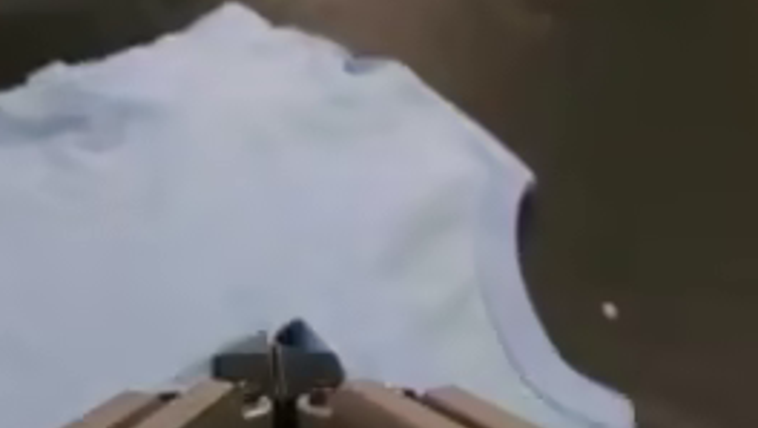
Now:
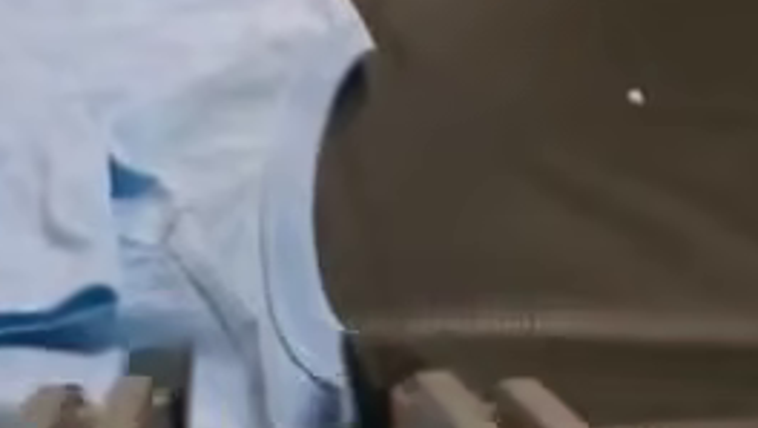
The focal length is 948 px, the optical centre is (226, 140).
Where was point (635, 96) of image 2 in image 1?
[609, 309]
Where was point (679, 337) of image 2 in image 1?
out of view
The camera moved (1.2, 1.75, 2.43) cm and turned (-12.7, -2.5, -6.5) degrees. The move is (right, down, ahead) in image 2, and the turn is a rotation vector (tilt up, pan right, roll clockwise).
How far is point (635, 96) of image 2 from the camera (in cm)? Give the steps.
In image 1: (609, 309)
Lens distortion: small
Without the rotation = (609, 309) rotated by (12.7, 2.5, 6.5) degrees = (640, 143)
Disparity in y = 143 - 96 = 47 px
Pixels from centre = 143 - 140 = 3 px
Depth = (focal length * move down - pixels from centre * move ahead) / disparity = (948 * 1.75 - 3 * 2.43) / 47 = (1659 - 7.29) / 47 = 1651.71 / 47 = 35.1 cm
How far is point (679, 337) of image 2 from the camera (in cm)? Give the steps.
In image 1: out of view, so can't triangulate
Depth ~ 26.9 cm
